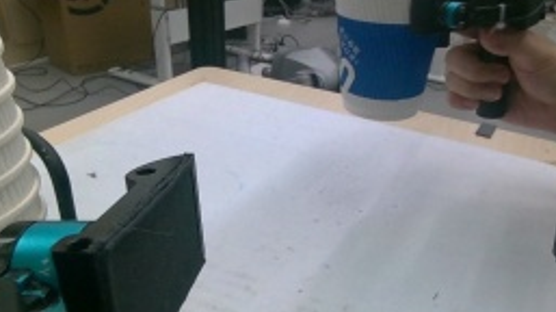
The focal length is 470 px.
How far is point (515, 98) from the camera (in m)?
0.374
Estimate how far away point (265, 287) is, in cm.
31.9
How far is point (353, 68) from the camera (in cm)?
31.7
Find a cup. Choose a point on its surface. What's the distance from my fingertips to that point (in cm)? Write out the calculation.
Where the fingertips would meet: at (378, 206), depth ≈ 11.4 cm
Cup: at (386, 53), depth ≈ 30.1 cm
Ahead = object depth − fingertip depth = 30.1 − 11.4 = 18.7 cm
Right of the fingertips ≈ 2.1 cm
Down from the fingertips ≈ -8.6 cm
Distance = √(ahead² + right² + down²) = √(18.7² + 2.1² + (-8.6)²) = 20.7 cm
